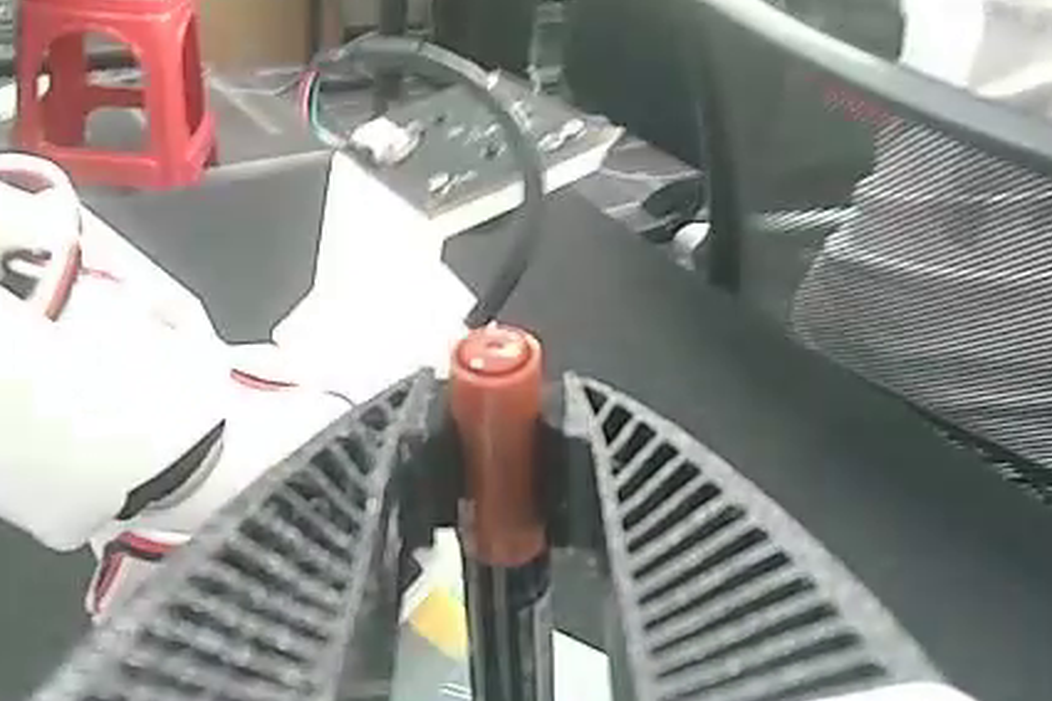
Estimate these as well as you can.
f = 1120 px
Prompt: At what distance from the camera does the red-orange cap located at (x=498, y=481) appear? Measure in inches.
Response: Maybe 5.0 inches.

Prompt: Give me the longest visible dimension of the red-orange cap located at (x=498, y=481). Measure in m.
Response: About 0.030 meters.

